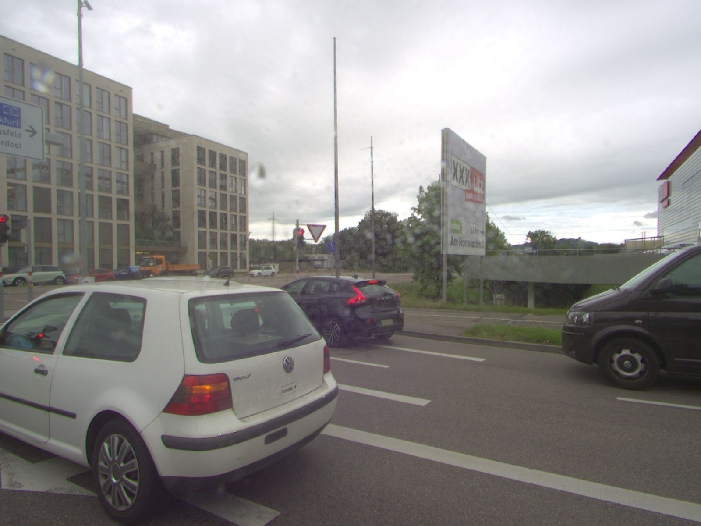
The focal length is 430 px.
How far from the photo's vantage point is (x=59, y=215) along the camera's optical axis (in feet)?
173

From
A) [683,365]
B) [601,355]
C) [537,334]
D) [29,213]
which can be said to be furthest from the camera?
[29,213]

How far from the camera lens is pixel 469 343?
949cm

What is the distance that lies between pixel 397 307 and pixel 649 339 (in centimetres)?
436

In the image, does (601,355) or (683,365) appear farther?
(601,355)

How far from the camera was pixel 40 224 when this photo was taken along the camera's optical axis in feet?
167

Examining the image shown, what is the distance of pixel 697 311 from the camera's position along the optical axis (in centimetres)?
551

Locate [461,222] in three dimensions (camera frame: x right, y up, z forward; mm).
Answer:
(4142, 1441, 16366)

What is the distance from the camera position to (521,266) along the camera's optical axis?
73.4 feet

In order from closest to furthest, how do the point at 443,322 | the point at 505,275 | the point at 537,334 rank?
1. the point at 537,334
2. the point at 443,322
3. the point at 505,275

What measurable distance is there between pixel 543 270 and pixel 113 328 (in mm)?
21639

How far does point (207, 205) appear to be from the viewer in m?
75.5

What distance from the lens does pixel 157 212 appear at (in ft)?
253

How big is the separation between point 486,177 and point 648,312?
14.3m

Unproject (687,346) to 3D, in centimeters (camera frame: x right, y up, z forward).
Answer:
(421, -100, 555)

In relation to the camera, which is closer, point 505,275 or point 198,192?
point 505,275

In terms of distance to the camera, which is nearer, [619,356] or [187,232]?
[619,356]

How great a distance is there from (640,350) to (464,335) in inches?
169

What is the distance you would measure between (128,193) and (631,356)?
67560mm

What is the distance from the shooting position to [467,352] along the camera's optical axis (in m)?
8.55

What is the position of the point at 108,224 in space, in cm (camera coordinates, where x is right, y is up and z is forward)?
(-3381, 513, 5892)

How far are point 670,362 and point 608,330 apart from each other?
0.83 m

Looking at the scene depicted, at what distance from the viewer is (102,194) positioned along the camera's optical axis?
57.9 metres
